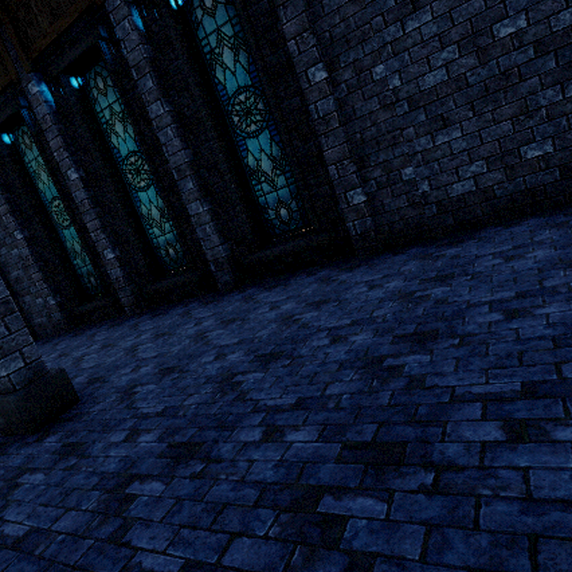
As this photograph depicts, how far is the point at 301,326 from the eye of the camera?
5007 millimetres

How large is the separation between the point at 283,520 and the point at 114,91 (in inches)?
364

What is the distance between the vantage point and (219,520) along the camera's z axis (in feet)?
7.53

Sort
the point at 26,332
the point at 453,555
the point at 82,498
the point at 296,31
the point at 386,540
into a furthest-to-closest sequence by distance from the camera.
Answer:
the point at 296,31, the point at 26,332, the point at 82,498, the point at 386,540, the point at 453,555

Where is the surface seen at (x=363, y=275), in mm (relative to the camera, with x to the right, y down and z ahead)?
(1067, -130, 6243)

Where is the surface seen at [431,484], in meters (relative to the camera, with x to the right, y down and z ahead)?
(0.69, 0.95, 2.09)

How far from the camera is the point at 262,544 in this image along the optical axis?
6.69 feet

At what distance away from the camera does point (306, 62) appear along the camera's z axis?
6718mm

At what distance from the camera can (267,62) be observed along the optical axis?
721 cm

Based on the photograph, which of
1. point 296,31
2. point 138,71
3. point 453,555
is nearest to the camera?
point 453,555

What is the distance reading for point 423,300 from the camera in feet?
14.8

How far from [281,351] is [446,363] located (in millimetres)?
1786

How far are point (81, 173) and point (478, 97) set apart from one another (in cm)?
801

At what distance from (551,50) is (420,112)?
156cm

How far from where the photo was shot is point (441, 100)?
6276mm

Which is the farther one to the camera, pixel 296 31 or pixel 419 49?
pixel 296 31

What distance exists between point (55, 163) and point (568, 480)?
11.1m

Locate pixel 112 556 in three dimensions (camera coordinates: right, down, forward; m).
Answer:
(-0.98, 1.52, 2.28)

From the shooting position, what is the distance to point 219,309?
7461mm

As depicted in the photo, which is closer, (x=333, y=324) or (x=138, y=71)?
(x=333, y=324)

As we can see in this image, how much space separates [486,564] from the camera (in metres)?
1.63

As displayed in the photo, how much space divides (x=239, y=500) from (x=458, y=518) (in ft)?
3.80

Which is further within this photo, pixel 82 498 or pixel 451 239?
pixel 451 239
